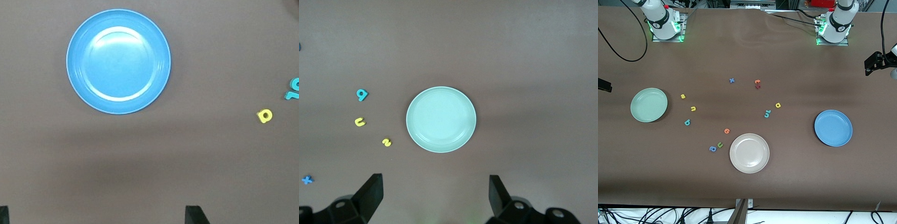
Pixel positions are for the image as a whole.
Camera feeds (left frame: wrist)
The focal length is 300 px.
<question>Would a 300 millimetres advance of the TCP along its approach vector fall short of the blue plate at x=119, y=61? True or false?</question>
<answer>true</answer>
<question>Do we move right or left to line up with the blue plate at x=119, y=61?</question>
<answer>It's right for the blue plate at x=119, y=61.</answer>
